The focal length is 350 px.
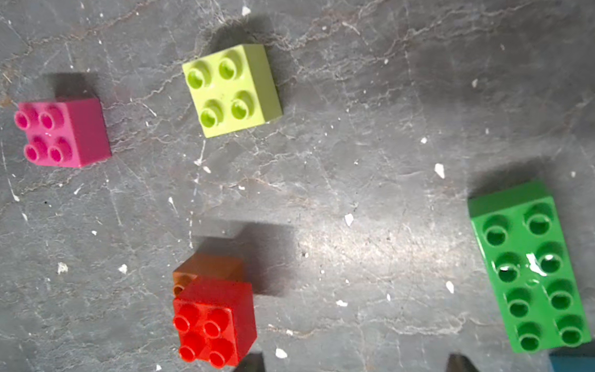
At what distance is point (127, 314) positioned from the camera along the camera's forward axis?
0.870 ft

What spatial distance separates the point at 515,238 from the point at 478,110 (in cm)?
5.2

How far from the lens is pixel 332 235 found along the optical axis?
7.31 inches

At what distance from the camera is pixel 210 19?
17.4 centimetres

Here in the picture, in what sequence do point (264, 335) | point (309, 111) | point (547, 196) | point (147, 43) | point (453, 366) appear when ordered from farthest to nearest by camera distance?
point (264, 335), point (147, 43), point (309, 111), point (547, 196), point (453, 366)

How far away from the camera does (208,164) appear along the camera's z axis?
201 mm

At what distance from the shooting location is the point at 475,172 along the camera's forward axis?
147 mm

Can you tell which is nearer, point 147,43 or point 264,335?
point 147,43

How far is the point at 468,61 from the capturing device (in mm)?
135

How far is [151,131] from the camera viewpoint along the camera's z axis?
0.21m

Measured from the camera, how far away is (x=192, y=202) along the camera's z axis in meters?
0.21

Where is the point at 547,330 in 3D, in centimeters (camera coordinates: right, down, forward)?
(10.6, 5.7, 13.7)

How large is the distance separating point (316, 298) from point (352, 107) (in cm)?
10.2

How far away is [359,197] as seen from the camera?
0.568ft

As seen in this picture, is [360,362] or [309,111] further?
[360,362]

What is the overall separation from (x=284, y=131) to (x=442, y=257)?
9.7cm

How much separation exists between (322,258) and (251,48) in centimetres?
10.4

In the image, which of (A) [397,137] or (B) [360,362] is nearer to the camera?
(A) [397,137]

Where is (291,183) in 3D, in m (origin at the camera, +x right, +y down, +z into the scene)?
(-0.002, -0.001, 0.185)

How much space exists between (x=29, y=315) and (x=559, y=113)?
370 millimetres

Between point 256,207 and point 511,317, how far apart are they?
0.435 ft

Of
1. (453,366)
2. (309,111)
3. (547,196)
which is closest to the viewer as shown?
(453,366)

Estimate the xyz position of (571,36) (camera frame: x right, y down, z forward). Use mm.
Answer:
(105, -54, 117)
